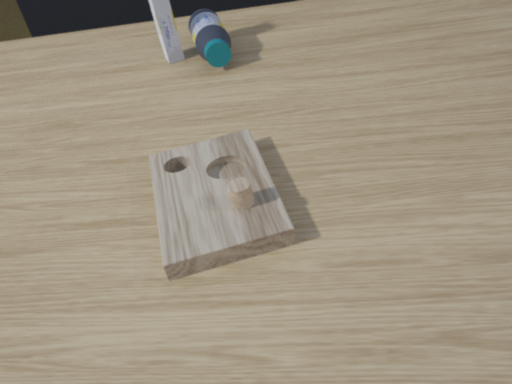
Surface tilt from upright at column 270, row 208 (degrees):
90
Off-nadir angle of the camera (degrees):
53
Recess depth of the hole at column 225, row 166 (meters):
0.008
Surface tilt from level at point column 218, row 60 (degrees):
90
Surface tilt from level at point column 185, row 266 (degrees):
90
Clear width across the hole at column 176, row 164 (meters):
0.024
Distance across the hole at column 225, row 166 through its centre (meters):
0.033
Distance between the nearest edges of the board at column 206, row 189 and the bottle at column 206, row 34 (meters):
0.169
